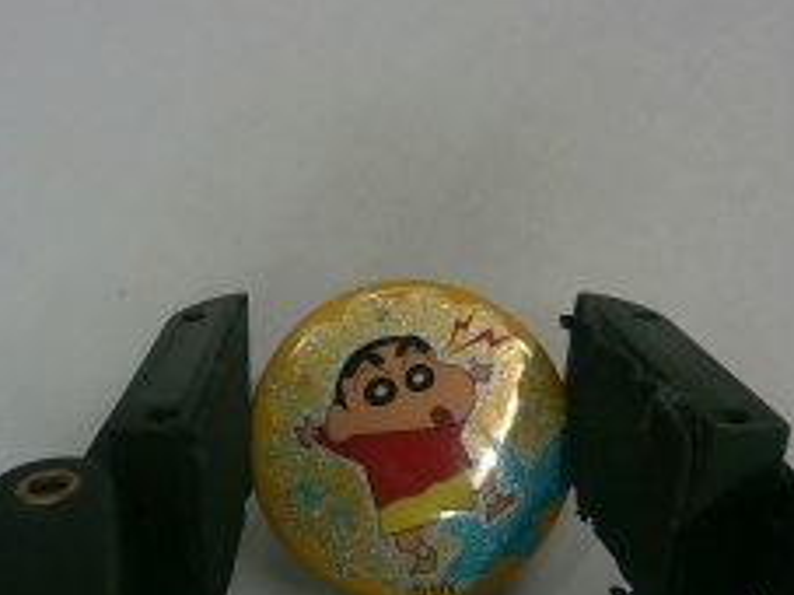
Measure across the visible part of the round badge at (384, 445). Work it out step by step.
Real span ~ 3.7 cm
Opposite edges: (253, 451), (560, 438)
Apparent span = sqrt((560 - 253)**2 + (451 - 438)**2) = 307 px
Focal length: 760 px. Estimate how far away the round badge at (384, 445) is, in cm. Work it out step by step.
Depth = focal length * real span / apparent span = 760 * 3.7 / 307 = 9.2 cm
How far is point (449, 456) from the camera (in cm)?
8.8
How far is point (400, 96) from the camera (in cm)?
15.5
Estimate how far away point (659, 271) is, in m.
0.136
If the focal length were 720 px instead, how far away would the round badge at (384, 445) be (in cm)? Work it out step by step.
Depth = focal length * real span / apparent span = 720 * 3.7 / 307 = 8.7 cm
